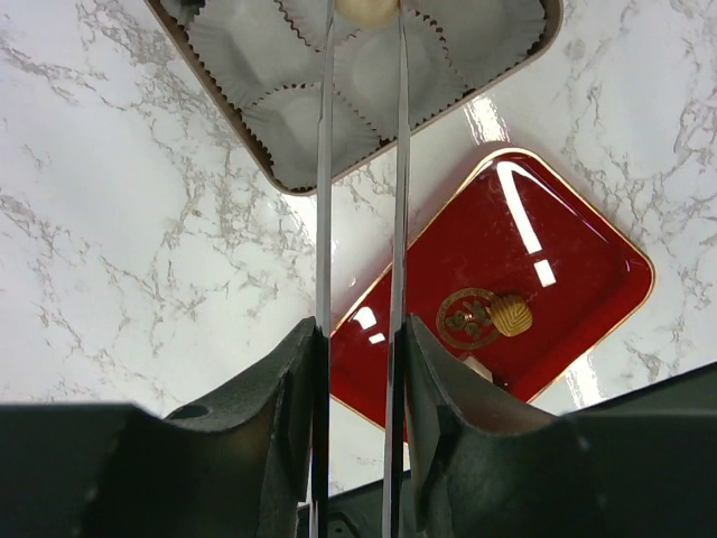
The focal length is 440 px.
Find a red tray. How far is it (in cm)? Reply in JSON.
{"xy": [517, 234], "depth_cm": 32.4}
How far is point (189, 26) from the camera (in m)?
0.253
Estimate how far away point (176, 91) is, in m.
0.293
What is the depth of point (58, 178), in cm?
31.6
